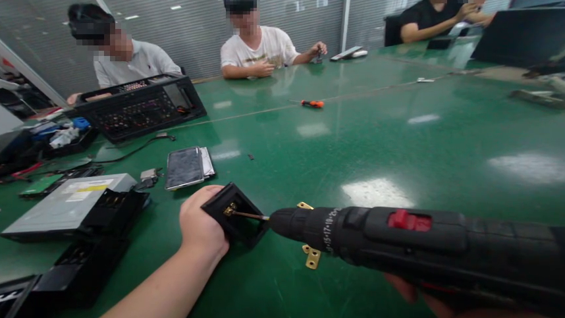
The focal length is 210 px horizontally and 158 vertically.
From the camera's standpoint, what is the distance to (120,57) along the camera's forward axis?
43.45 inches

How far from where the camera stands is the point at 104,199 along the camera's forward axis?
0.301 meters

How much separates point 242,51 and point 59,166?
1.395 meters

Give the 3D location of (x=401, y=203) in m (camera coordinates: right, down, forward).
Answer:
(0.171, 0.087, 0.316)

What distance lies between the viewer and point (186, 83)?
2.238 ft

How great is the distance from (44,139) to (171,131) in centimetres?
50.0

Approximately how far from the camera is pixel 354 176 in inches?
15.16

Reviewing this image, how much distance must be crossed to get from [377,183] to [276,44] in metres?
1.563

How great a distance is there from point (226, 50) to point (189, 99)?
2.955ft

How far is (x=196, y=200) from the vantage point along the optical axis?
0.754 feet

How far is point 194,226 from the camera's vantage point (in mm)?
213

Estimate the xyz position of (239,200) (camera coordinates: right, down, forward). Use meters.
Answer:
(-0.058, 0.075, 0.267)

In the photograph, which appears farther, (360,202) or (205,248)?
(360,202)

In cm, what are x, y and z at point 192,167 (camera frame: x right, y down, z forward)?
(-19.2, 2.5, 41.8)

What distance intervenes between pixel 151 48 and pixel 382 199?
1.714 metres

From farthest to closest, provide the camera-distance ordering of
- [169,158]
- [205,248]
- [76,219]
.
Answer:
[169,158] > [76,219] > [205,248]

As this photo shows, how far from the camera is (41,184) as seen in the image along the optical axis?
443 millimetres

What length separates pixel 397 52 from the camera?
162.8 centimetres

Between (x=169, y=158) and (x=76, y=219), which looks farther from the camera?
(x=169, y=158)

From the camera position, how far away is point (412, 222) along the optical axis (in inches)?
4.69

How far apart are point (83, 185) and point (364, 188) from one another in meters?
0.550

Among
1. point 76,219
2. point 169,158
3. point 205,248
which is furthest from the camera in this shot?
point 169,158
